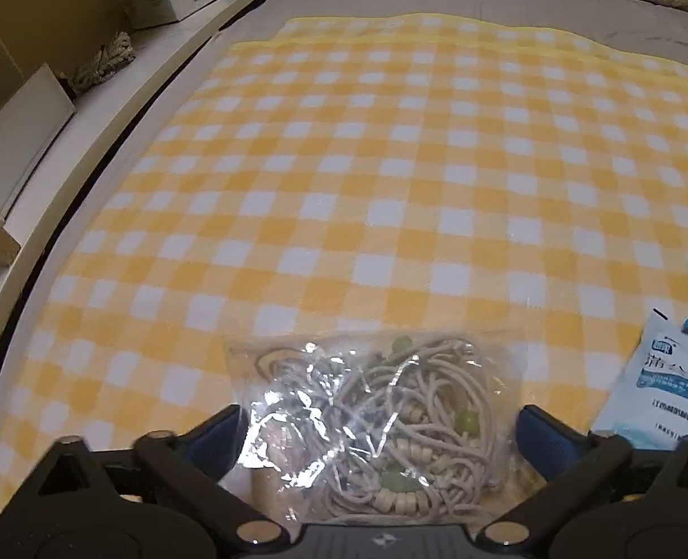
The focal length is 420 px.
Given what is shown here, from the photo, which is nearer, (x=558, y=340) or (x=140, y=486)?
(x=140, y=486)

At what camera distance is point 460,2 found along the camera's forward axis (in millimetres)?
424

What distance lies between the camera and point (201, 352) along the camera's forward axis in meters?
0.194

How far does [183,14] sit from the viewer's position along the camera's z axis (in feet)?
1.571

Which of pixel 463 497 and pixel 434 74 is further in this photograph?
pixel 434 74

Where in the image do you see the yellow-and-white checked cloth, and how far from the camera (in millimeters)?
(412,154), 259 millimeters

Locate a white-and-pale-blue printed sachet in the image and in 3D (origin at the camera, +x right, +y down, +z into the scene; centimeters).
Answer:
(676, 397), at (13.2, 4.5, 12.4)

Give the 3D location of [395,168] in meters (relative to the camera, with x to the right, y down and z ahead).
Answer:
(0.031, -0.069, 0.253)

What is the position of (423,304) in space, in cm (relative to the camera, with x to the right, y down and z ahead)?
(3.7, 1.2, 19.4)

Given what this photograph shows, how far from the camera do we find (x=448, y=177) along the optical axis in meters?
0.243

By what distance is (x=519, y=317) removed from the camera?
183 mm

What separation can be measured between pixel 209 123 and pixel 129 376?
0.216 meters

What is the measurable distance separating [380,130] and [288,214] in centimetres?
9.4

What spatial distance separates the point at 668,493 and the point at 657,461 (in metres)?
0.019

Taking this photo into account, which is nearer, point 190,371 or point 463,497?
point 463,497

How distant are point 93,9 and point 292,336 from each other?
0.652 metres

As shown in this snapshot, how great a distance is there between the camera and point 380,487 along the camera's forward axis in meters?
0.120

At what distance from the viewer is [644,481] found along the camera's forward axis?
0.068 metres

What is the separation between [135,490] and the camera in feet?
0.263
